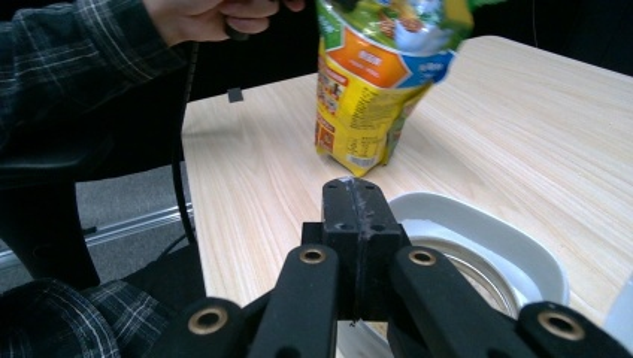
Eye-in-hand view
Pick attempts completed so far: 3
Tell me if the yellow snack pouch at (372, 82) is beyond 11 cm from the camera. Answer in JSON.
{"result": true}
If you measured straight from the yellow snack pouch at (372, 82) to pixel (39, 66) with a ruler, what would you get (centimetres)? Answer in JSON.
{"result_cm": 31}
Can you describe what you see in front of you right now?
I see a light wood-grain table with a colorful, mostly yellow bag standing on it and a pale, rounded tray-like object partly hidden behind my gripper. A person in a dark plaid shirt is at the left, with a hand near the top of the picture. Grey carpet shows below the table on the left.
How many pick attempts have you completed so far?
3 pick attempts
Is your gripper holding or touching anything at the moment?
No, my gripper doesn't appear to be holding anything.
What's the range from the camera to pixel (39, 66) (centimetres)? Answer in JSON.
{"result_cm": 30}
